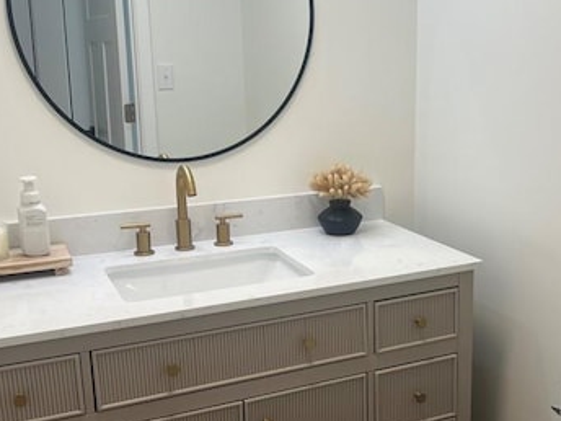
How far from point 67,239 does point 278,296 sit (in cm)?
63

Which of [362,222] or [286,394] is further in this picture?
[362,222]

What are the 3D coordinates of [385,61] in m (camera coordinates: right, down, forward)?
(0.30, -0.43, 2.23)

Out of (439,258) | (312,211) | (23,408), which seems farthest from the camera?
(312,211)

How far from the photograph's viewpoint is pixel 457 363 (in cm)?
188

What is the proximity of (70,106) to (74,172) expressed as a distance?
159mm

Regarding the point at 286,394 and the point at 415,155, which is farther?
the point at 415,155

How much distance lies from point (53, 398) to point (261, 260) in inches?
27.0

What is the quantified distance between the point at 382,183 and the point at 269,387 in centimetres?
83

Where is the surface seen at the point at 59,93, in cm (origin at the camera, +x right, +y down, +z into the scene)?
(-52, -28, 193)

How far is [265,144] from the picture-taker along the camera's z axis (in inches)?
84.5

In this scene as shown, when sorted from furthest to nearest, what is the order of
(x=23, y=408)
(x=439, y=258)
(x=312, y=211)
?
1. (x=312, y=211)
2. (x=439, y=258)
3. (x=23, y=408)

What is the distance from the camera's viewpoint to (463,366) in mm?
1888

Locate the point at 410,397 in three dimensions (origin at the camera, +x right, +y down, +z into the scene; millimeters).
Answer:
(313, 451, 1842)

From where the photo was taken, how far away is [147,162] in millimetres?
2047

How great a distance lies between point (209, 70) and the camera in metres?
2.08

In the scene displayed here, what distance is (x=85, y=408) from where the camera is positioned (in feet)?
5.10

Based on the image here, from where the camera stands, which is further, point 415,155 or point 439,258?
point 415,155

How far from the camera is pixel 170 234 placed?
6.82ft

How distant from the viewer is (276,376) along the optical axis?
1.69 meters

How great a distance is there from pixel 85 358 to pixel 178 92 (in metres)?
0.79

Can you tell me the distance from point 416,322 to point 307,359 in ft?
0.93

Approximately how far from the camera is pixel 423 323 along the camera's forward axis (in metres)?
1.81
